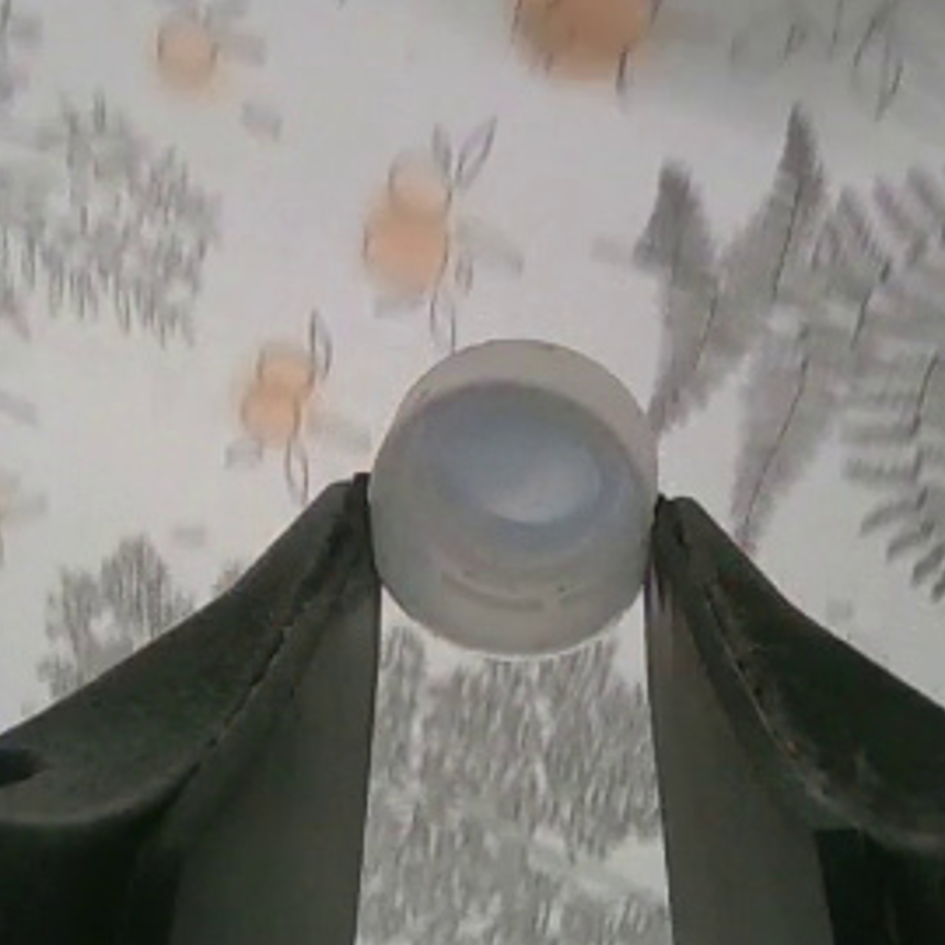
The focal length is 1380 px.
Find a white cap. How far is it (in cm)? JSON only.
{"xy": [519, 495], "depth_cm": 14.4}
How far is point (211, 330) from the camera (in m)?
0.218
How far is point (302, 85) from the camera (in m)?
0.200
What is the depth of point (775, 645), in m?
0.097
